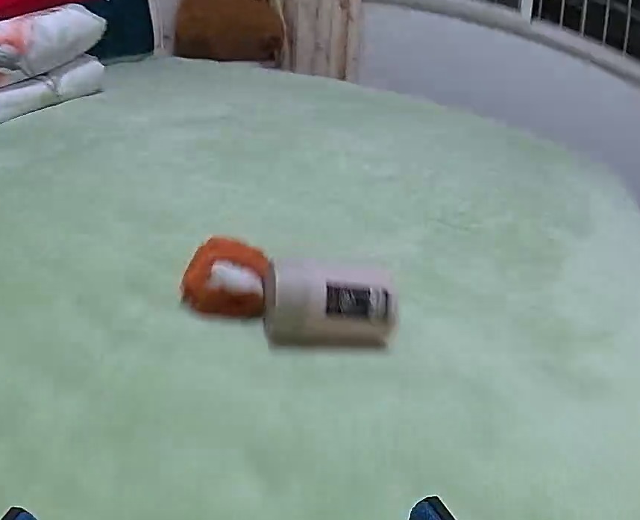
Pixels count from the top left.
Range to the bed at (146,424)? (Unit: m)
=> 0.203
